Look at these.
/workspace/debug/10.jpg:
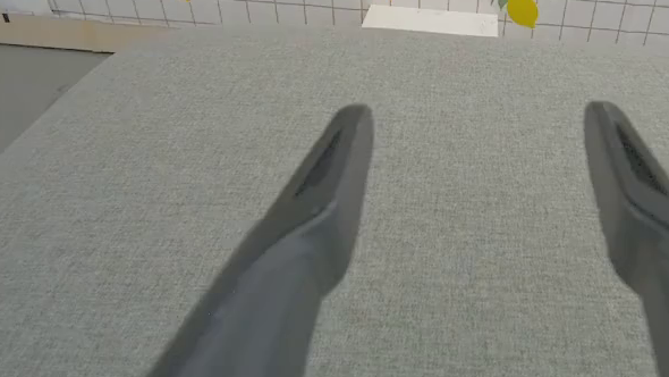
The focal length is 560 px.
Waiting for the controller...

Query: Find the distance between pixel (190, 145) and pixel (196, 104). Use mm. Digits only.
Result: 42
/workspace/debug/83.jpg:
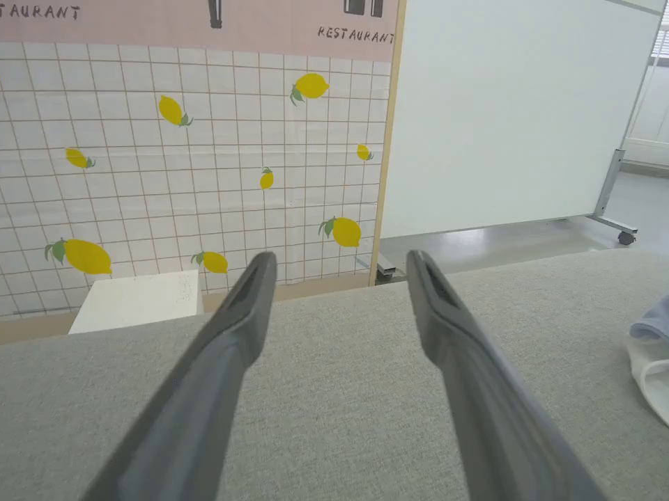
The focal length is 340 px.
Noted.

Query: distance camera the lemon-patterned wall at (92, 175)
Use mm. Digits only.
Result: 642
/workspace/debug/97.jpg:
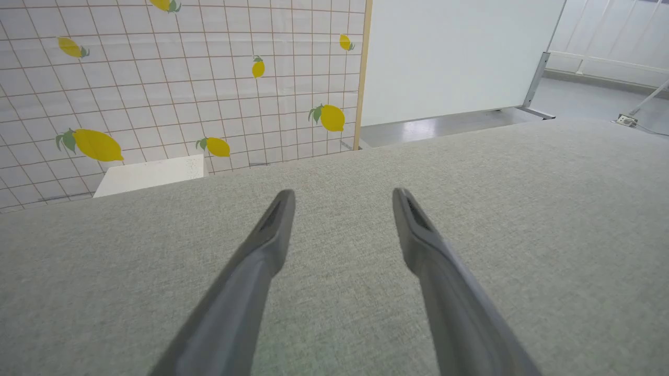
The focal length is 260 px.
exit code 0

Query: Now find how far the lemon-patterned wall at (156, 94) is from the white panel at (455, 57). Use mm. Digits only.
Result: 1075
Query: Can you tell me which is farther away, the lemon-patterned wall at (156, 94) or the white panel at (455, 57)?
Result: white panel
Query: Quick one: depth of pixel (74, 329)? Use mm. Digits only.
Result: 109
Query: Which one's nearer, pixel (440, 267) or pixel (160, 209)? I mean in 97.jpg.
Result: pixel (440, 267)
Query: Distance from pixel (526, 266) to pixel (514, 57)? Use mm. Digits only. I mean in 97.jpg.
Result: 1427
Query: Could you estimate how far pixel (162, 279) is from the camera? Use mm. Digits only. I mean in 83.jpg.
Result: 767
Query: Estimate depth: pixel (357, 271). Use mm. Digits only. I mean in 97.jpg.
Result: 140
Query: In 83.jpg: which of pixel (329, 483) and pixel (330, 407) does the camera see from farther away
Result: pixel (330, 407)
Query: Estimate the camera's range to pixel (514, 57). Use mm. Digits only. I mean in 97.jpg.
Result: 1185
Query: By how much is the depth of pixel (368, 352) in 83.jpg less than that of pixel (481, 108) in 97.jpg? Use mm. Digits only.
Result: 1003
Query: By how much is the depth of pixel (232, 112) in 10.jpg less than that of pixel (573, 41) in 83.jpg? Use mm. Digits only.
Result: 715
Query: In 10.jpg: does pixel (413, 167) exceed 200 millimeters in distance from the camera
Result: Yes
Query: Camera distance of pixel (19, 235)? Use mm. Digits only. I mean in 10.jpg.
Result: 296
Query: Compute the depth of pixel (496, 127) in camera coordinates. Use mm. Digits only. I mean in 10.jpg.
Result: 307
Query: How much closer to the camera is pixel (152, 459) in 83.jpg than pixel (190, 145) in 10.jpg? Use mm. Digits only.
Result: 276
